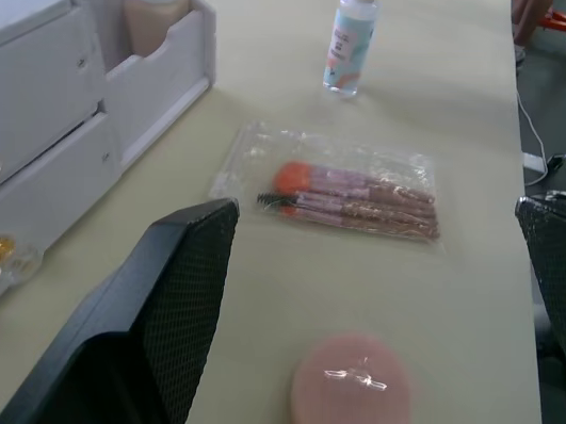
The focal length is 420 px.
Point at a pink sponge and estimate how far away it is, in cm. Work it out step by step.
Position in the image: (351, 381)
Edges: (294, 379), (406, 379)
Apparent span = 406 - 294 = 112 px
Actual span ≈ 5.4 cm
Distance from the camera = focal length × actual span / apparent span = 420 × 5.4 / 112 = 20.2 cm
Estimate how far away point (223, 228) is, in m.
0.092
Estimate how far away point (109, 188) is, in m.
0.243
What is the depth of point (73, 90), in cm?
19.1
